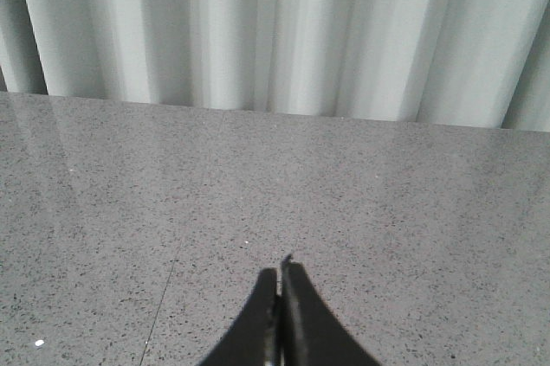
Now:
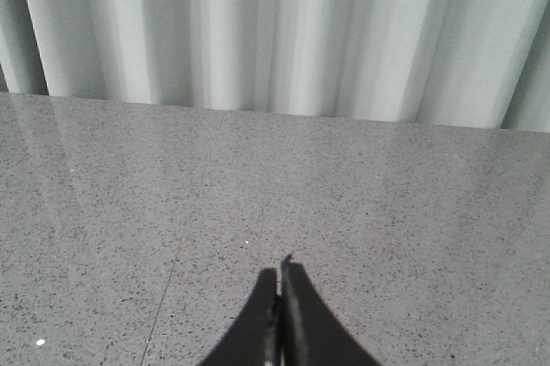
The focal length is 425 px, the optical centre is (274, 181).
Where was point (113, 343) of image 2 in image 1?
[112, 344]
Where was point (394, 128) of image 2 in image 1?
[394, 127]
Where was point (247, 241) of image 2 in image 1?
[246, 241]
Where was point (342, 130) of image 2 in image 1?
[342, 129]
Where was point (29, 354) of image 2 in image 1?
[27, 354]
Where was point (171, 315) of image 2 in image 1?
[171, 315]
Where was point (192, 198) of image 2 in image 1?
[192, 198]
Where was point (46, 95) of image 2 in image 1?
[45, 95]
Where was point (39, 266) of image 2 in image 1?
[38, 266]
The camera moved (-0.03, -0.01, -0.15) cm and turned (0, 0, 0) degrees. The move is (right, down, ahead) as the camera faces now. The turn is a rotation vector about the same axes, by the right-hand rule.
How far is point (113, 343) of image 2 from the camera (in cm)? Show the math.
Match in image 1: (112, 344)
Lens distortion: small
With the camera's turn undone = (112, 344) rotated by (0, 0, 0) degrees = (112, 344)
Parallax in x = 112 − 113 = -1 px, too small to triangulate
Depth ≈ 32.7 cm
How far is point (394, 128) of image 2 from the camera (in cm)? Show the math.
Match in image 1: (394, 127)
Lens distortion: small
With the camera's turn undone = (394, 127) rotated by (0, 0, 0) degrees = (394, 127)
Parallax in y = 127 − 128 = -1 px, too small to triangulate
Depth ≈ 66.3 cm
